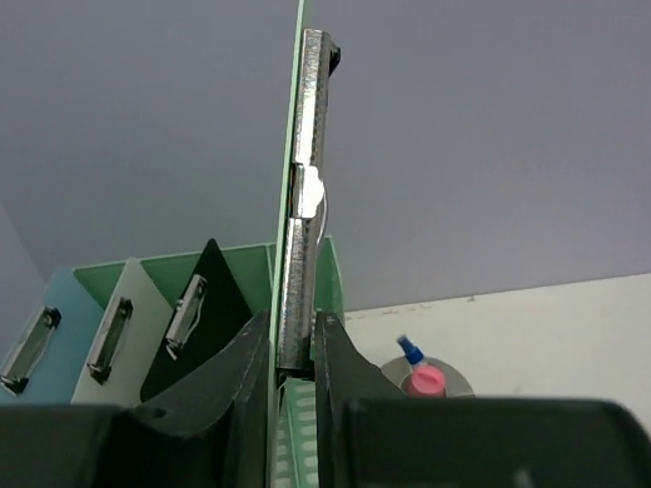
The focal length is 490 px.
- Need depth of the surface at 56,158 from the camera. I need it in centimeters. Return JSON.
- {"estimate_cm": 60.0}
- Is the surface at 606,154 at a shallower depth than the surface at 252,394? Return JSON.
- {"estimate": false}
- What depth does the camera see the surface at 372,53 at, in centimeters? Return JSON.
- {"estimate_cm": 57.1}
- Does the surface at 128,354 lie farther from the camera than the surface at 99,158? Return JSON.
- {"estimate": false}
